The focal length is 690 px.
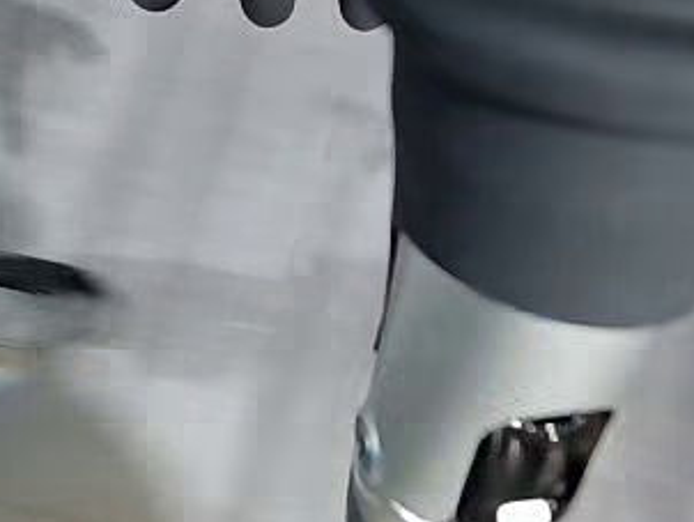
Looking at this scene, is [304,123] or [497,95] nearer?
[497,95]

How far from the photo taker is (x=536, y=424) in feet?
0.30

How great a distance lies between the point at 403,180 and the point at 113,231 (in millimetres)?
452

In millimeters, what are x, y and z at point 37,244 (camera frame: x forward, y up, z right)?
(482, 12, -214)

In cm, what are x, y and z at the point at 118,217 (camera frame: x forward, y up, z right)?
(50.0, 3.3, -16.5)

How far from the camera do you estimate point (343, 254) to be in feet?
1.84

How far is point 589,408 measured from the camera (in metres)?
0.09

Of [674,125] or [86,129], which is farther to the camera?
[86,129]

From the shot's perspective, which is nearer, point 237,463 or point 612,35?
point 612,35

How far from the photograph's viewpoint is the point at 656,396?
67.3cm

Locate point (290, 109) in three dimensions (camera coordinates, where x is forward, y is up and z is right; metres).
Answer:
(0.542, 0.122, -0.045)

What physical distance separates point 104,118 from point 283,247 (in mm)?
164

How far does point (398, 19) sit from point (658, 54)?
2.4 cm

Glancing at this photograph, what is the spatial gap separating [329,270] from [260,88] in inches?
6.06

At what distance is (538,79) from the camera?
60 mm

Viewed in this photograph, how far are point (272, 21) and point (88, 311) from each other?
0.36m

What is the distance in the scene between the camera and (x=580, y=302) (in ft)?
0.25

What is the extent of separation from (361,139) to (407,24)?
0.50 m

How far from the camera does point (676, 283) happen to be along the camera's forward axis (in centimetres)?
7.7

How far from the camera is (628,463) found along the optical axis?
26.09 inches

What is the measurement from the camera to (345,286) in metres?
0.56
